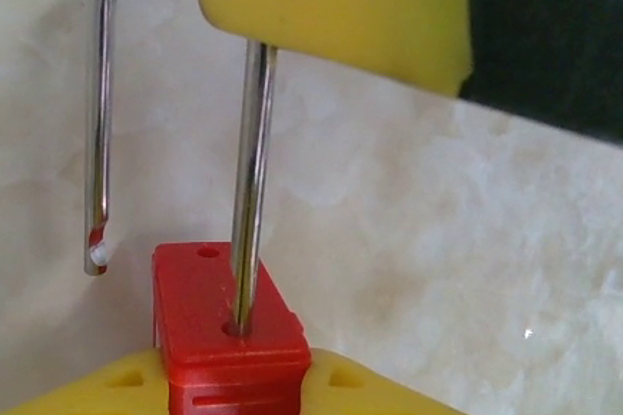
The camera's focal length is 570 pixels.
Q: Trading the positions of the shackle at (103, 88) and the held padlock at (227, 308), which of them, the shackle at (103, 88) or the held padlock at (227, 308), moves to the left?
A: the held padlock
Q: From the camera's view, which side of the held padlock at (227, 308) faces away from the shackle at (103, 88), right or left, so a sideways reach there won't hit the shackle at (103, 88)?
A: right
